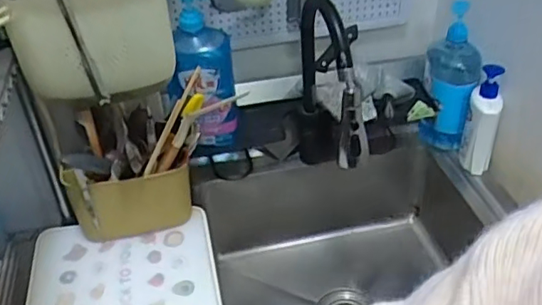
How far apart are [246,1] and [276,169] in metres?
0.32

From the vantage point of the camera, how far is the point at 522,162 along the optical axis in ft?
3.29

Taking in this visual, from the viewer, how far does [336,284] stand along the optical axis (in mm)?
1100

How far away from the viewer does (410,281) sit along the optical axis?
111.7 cm

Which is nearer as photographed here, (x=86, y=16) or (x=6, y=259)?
(x=86, y=16)

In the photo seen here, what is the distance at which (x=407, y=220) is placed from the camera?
1202mm

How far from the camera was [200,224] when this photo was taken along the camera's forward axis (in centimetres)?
94.7

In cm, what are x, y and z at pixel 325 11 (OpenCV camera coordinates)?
(8.7, -22.3, 87.8)

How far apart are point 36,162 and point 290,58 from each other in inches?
20.80

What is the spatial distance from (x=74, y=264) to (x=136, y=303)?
13.8 centimetres

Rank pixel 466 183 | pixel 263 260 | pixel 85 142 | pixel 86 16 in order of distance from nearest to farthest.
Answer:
pixel 86 16
pixel 85 142
pixel 466 183
pixel 263 260

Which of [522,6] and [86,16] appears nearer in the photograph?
[86,16]

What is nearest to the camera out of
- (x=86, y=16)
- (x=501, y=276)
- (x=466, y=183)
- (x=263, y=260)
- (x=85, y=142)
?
(x=501, y=276)

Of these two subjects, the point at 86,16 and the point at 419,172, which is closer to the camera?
the point at 86,16

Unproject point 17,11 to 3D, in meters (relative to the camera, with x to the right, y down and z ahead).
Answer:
(-0.316, -0.176, 0.704)

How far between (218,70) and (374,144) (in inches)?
16.11

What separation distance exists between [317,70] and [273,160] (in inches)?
7.95

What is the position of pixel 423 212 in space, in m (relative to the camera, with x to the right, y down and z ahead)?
(0.328, 0.128, 1.189)

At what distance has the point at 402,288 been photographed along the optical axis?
3.638 feet

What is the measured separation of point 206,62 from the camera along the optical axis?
878 mm

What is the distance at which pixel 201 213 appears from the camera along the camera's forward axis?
3.179 feet

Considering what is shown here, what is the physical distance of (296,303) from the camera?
1.07m

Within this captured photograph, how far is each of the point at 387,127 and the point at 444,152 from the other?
123mm
